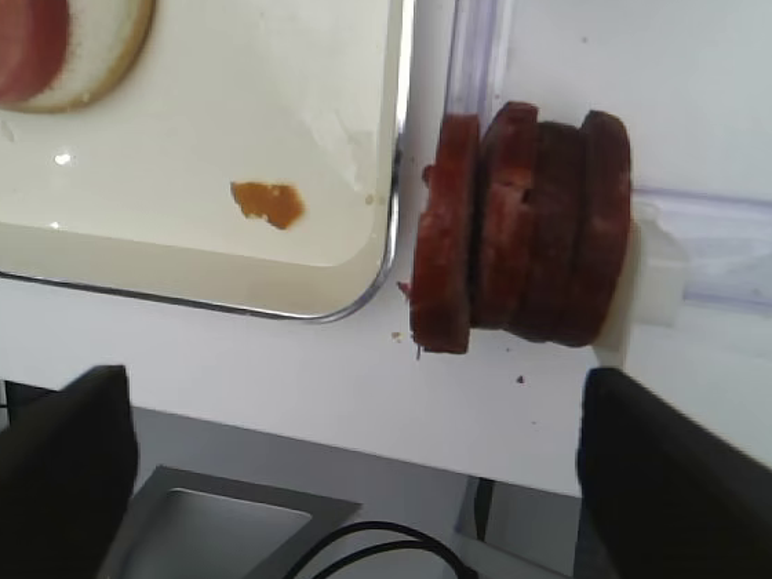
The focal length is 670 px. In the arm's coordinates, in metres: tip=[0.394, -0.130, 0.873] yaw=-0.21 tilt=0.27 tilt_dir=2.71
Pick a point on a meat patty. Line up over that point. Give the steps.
Meat patty: pixel (439, 290)
Where the gripper would land: (401, 325)
Error right in the image ≈ 0.008 m
Error up in the image ≈ 0.010 m
Image right, in the arm's axes = (cos(yaw), sin(yaw)) = (cos(-0.21), sin(-0.21)) = (0.978, -0.208)
Image up, in the arm's axes = (-sin(yaw), cos(yaw)) = (0.208, 0.978)
Move = error right · image right + error up · image up = 0.008 · (0.978, -0.208) + 0.010 · (0.208, 0.978) = (0.010, 0.008) m
New position = tip + move = (0.394, -0.130) + (0.010, 0.008) = (0.404, -0.122) m
Length of the move = √(0.010² + 0.008²) = 0.013 m
Lined up before moving (within 0.02 m)? 0.013 < 0.02, so yes
